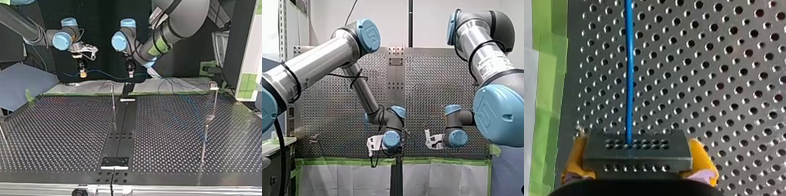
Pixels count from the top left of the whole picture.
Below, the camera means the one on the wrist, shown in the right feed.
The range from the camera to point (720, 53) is 330 millimetres.
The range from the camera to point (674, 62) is 346 millimetres.
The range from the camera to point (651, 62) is 353 millimetres.
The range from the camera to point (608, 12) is 351 millimetres.
